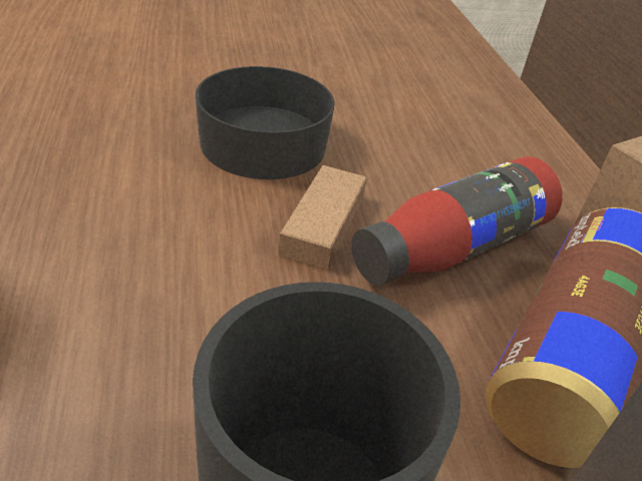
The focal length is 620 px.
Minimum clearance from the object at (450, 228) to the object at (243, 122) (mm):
80 mm
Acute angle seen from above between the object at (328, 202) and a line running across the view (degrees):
72°
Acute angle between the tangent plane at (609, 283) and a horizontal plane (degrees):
3°
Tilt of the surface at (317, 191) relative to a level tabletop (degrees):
0°
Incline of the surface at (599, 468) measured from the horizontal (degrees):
90°
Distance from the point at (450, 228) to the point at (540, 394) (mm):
102 mm
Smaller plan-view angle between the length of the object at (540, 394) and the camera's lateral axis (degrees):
57°
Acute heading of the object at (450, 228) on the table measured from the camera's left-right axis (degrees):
35°
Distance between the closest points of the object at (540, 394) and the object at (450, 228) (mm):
20 mm
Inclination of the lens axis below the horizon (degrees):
40°
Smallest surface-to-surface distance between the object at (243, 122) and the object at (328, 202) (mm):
16 mm
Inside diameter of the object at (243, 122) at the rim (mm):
86 mm
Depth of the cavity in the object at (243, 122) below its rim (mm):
29 mm
